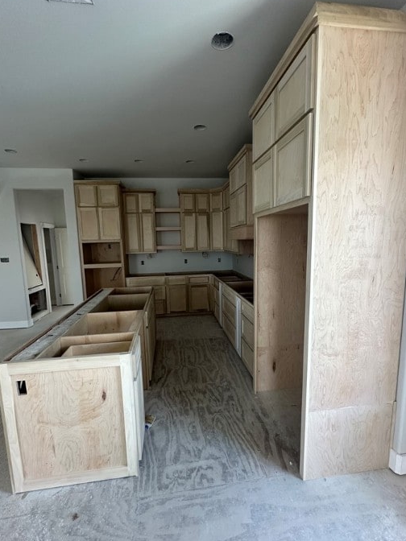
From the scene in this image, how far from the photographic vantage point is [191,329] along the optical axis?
4.44 meters

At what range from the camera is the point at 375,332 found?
5.15ft

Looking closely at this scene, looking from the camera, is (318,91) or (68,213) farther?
(68,213)

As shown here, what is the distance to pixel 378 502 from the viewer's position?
4.90ft

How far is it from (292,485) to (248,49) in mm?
2821

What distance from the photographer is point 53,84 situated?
2.14m

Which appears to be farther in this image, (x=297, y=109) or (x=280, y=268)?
(x=280, y=268)

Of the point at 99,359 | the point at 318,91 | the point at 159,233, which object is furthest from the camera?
the point at 159,233

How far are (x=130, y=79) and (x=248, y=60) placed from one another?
91cm

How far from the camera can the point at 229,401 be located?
2468mm

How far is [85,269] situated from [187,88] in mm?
3688

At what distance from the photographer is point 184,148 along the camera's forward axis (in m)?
3.69

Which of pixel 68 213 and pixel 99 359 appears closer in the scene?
pixel 99 359

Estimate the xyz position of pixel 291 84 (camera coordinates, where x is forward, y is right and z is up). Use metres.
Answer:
(1.57, 0.52, 1.11)

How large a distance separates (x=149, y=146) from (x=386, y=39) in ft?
9.18

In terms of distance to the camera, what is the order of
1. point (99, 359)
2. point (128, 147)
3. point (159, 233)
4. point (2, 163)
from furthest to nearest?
point (159, 233)
point (2, 163)
point (128, 147)
point (99, 359)

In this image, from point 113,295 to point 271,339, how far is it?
209 centimetres

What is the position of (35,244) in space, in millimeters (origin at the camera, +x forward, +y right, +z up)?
(5761, -3650, 567)

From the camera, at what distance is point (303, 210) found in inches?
83.7

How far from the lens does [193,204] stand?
17.1 feet

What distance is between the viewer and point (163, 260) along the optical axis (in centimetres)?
574

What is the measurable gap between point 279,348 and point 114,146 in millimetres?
3266

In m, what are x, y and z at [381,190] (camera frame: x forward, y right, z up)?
(1.46, 0.98, 0.44)
